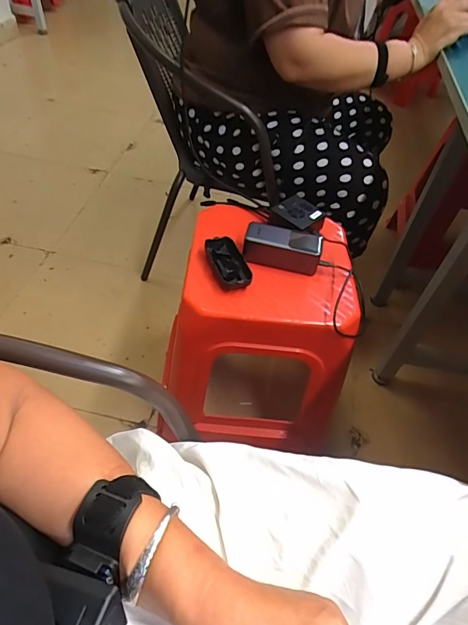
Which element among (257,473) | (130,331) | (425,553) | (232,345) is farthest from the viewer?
(130,331)

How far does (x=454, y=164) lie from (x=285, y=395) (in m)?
0.76

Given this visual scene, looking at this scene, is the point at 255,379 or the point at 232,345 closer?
the point at 232,345

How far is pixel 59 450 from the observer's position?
29.5 cm

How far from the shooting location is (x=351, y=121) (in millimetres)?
1199

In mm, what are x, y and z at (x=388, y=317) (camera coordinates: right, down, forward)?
(523, 17, 1419)

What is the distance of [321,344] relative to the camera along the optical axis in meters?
0.69

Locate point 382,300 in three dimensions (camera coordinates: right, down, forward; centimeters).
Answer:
(50.4, -4.2, 141.9)

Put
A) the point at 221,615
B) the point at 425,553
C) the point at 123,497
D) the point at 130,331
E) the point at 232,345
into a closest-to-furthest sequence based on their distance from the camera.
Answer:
the point at 221,615 < the point at 123,497 < the point at 425,553 < the point at 232,345 < the point at 130,331

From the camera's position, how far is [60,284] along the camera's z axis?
1410 mm

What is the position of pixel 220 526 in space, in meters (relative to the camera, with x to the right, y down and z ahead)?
(-0.011, 0.181, 0.355)

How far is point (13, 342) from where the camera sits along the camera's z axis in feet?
1.25

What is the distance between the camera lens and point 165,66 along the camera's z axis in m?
0.90

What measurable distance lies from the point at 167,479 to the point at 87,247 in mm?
1253

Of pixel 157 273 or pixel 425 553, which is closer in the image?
pixel 425 553

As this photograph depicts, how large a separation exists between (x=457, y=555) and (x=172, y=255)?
1388 mm

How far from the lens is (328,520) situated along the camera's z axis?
0.34 meters

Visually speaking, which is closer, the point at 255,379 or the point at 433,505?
the point at 433,505

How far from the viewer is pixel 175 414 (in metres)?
0.47

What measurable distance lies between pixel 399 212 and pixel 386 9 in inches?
28.81

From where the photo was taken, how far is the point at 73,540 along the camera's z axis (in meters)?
0.28

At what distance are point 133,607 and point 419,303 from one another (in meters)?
0.88
